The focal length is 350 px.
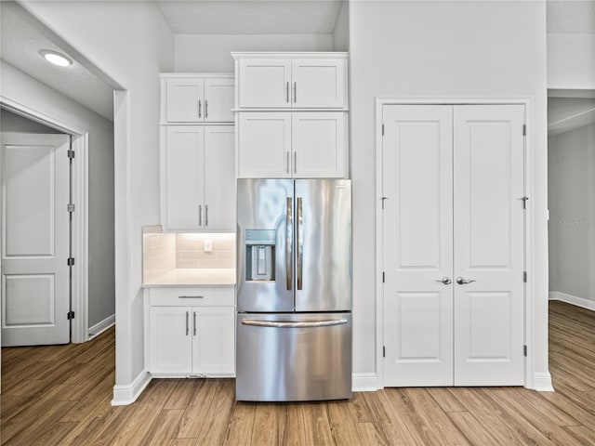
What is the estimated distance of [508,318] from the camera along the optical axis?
112 inches

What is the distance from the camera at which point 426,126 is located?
2830mm

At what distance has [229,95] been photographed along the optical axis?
10.5ft

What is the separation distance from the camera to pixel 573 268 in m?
5.55

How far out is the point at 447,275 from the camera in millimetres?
2836

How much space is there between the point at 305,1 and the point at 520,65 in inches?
74.4

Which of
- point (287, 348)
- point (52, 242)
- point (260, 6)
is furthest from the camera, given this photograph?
point (52, 242)

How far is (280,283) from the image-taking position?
2611mm

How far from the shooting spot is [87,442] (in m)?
2.17

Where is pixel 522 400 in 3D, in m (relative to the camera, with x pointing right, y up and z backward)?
(1.71, -1.35, -2.66)

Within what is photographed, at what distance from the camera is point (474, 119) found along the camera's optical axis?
2828mm

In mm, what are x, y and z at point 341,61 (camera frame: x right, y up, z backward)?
(369, 1348, -2918)

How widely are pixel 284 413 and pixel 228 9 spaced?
3.43 metres

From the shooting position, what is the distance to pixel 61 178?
386cm

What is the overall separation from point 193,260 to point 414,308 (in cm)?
217

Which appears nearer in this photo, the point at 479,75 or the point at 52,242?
the point at 479,75

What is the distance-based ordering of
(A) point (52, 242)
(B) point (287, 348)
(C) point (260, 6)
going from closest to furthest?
(B) point (287, 348) → (C) point (260, 6) → (A) point (52, 242)

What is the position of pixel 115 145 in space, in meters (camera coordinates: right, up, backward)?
(-1.41, 0.60, -2.70)

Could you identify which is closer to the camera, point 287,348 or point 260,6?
point 287,348

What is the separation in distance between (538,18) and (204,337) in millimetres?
3775

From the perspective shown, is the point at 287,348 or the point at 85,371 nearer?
the point at 287,348

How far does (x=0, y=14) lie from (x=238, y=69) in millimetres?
1534

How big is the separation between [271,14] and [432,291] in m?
2.88
